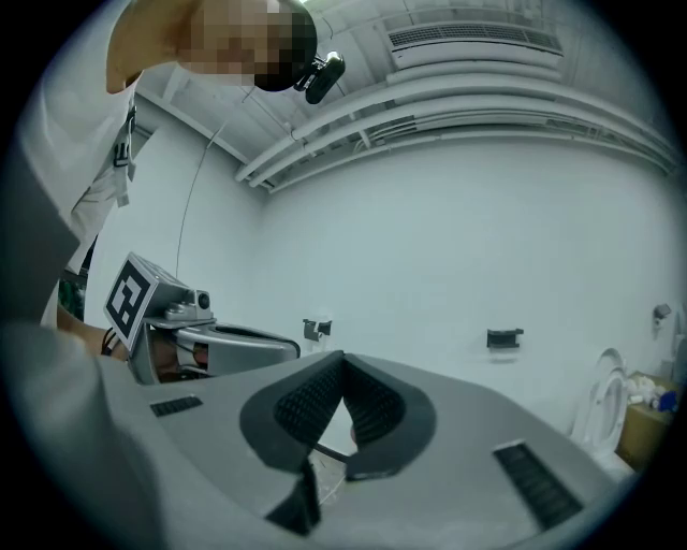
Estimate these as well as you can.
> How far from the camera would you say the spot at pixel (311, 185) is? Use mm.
1580 mm
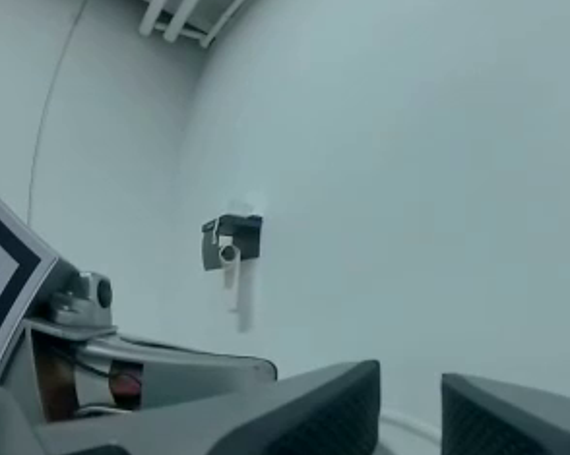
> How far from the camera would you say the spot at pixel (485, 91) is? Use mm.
346 mm
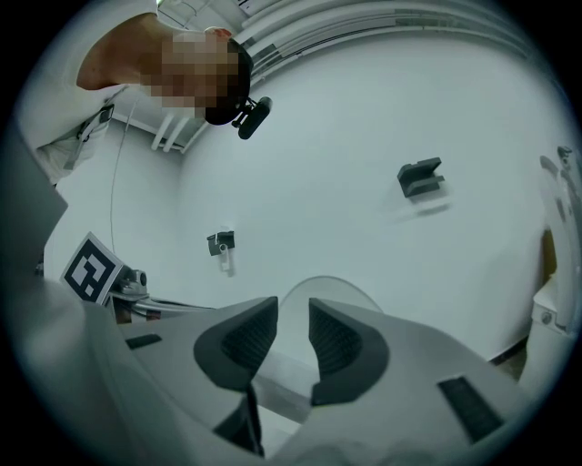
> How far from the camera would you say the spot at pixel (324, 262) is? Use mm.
581 mm
